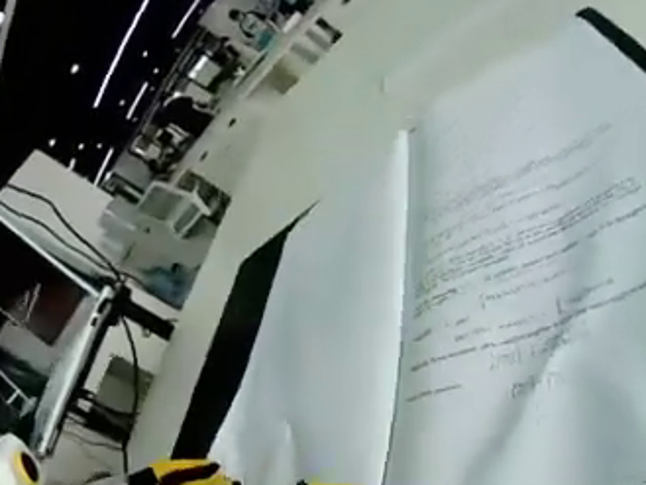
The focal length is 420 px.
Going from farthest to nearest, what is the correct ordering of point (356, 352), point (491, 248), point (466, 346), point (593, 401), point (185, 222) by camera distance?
1. point (185, 222)
2. point (356, 352)
3. point (491, 248)
4. point (466, 346)
5. point (593, 401)

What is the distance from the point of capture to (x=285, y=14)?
5115 mm

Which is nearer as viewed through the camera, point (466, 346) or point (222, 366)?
point (466, 346)

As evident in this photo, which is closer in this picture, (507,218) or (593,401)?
(593,401)

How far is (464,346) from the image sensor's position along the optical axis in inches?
6.95

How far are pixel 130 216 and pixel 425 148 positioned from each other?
143.61 inches

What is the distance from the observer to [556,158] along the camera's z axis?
195mm

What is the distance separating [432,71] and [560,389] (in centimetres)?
37.2

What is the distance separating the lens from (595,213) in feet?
0.51

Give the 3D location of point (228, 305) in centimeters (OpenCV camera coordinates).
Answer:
(-11.4, 7.5, 48.9)

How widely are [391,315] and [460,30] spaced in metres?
0.36

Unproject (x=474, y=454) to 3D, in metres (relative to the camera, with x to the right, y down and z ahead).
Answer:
(0.062, 0.078, 0.138)

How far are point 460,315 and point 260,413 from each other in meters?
0.17

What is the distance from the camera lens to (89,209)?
4089 mm

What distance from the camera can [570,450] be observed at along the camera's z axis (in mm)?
109

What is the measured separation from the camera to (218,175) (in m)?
2.92

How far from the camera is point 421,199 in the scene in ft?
0.90

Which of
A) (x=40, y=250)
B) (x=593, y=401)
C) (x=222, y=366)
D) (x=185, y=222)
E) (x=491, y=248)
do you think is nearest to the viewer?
(x=593, y=401)

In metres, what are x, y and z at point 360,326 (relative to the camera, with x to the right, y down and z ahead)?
(0.023, 0.051, 0.251)

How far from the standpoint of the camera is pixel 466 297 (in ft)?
0.64

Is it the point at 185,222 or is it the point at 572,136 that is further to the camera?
the point at 185,222

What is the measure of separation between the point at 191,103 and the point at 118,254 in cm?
206.1
